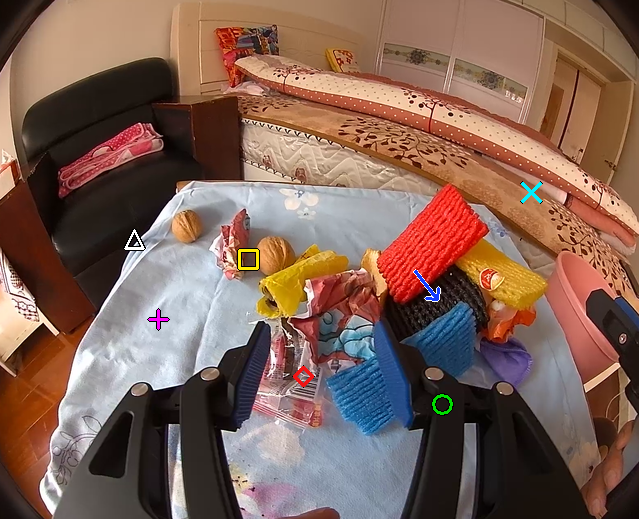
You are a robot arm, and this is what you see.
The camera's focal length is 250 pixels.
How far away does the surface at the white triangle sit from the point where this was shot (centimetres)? The surface at the white triangle sits about 61.7cm away.
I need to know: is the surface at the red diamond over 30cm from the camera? no
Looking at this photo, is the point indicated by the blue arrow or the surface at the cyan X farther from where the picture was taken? Probably the surface at the cyan X.
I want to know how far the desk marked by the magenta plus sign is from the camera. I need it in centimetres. Depth: 17.1cm.
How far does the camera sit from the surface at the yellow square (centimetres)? Around 23.3cm.
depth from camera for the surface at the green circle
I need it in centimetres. The camera is 5.9cm from the surface at the green circle.
